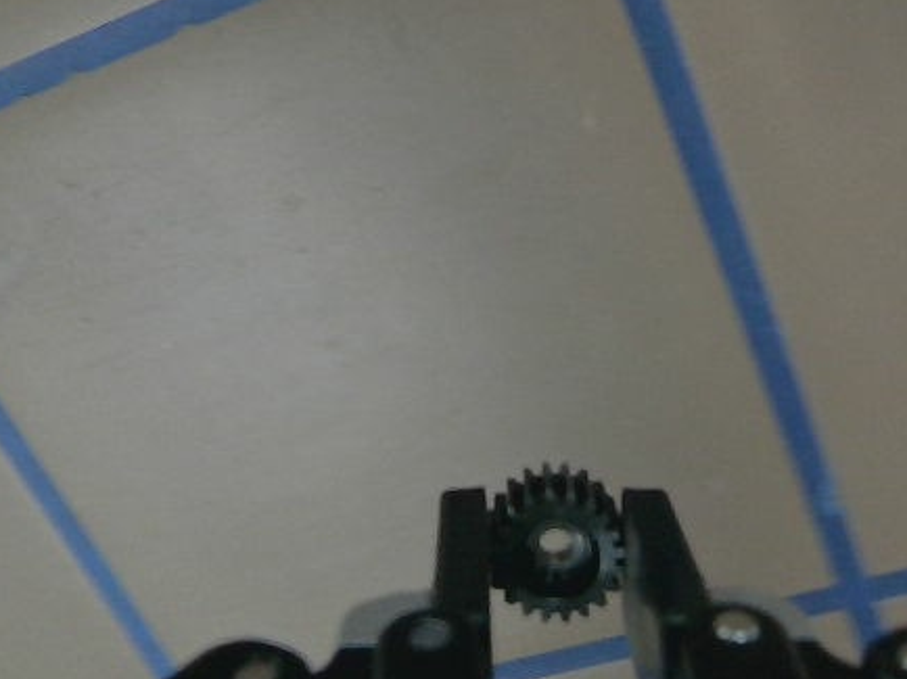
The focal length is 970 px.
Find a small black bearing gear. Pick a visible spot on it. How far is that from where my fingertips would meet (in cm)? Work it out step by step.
Where the fingertips would meet: pixel (554, 552), depth ~ 16.0 cm
Small black bearing gear: pixel (554, 519), depth ~ 15.0 cm
Forward = object depth - fingertip depth = 15.0 - 16.0 = -1.0 cm
Right of the fingertips ~ -0.1 cm
Down from the fingertips ~ -0.9 cm
Straight-line distance = sqrt(forward**2 + right**2 + down**2) = sqrt((-1.0)**2 + (-0.1)**2 + (-0.9)**2) = 1.3 cm
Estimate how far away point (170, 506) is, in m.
0.320
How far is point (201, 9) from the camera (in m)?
0.257
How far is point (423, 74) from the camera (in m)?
0.257
